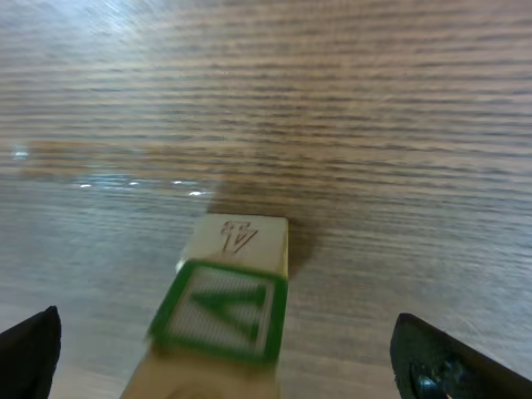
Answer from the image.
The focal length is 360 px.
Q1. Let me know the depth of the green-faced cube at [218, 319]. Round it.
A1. about 9 centimetres

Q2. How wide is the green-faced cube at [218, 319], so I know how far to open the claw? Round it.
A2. about 3 centimetres

